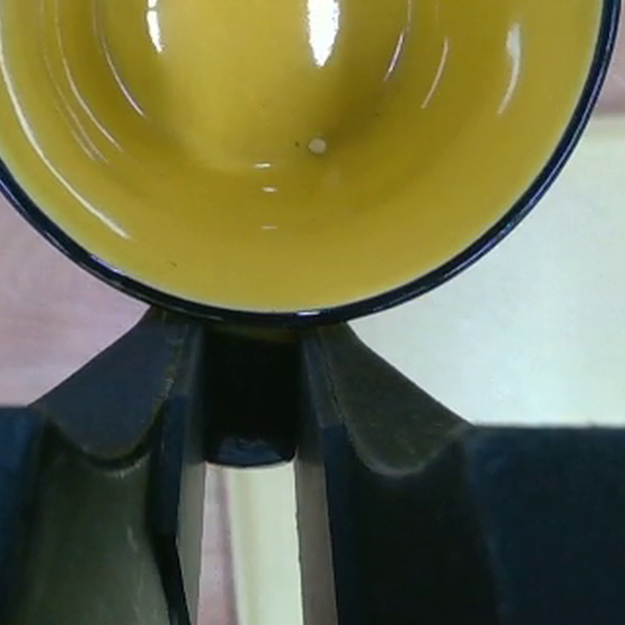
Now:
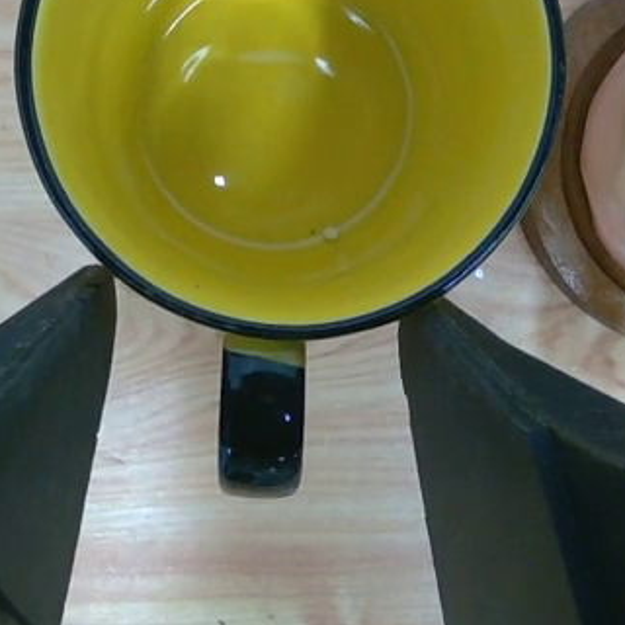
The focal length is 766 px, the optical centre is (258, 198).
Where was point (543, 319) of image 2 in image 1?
out of view
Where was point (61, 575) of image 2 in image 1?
on the gripper
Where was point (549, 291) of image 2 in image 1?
out of view
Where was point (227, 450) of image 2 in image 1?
moved
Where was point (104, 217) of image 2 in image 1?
moved
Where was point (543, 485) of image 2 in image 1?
on the gripper
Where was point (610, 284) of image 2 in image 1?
out of view
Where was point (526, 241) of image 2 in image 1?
out of view
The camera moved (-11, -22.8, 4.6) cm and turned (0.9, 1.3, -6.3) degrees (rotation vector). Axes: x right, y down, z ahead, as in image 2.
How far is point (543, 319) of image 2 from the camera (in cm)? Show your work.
Match in image 1: out of view, so can't triangulate
Estimated depth ≈ 21.6 cm
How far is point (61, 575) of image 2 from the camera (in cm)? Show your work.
Match in image 1: it moves with the camera, so can't triangulate
Estimated depth ≈ 11.5 cm
